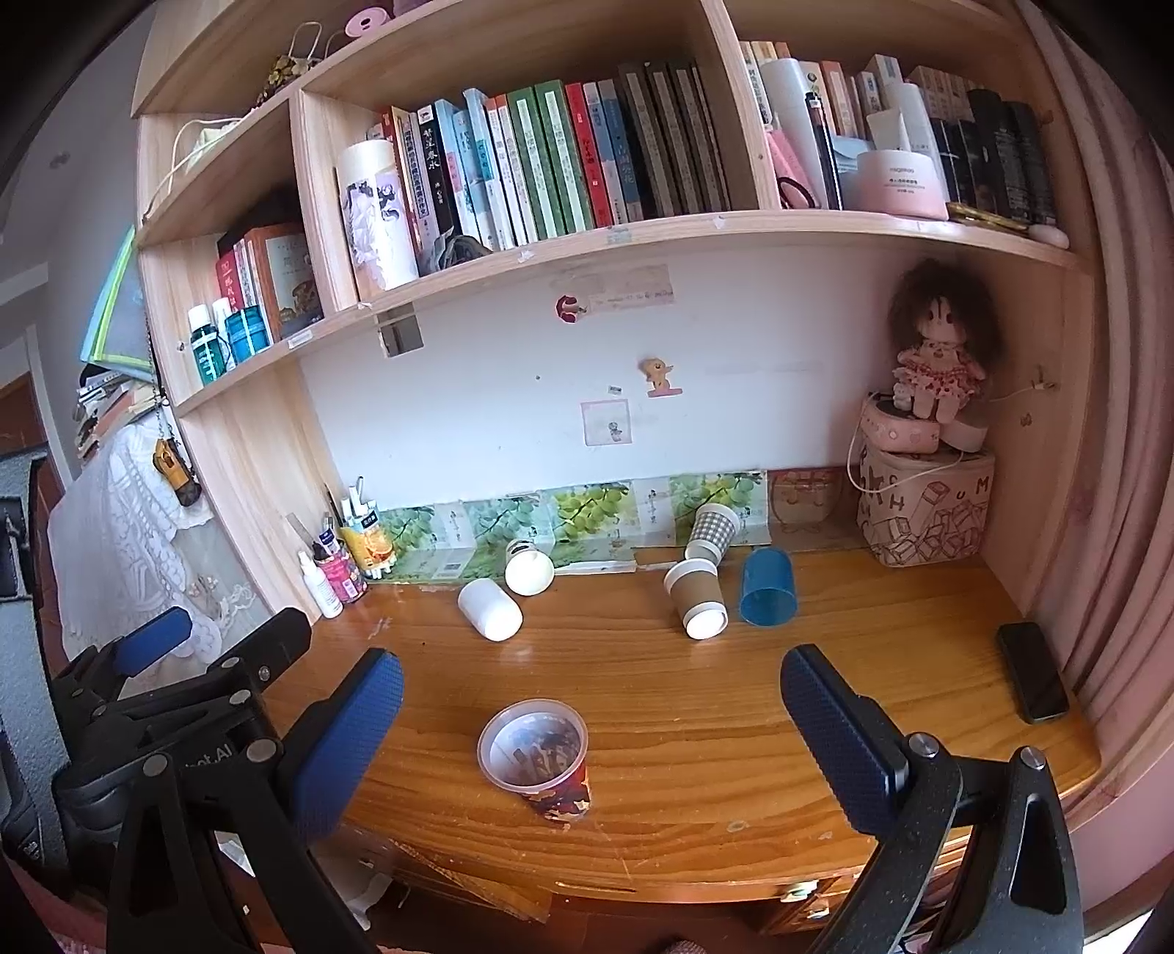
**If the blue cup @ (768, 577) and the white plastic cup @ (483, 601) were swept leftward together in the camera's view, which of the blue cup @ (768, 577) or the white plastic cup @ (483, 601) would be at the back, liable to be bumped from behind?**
The blue cup

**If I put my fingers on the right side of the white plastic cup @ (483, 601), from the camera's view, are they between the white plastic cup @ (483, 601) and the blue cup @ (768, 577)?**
Yes

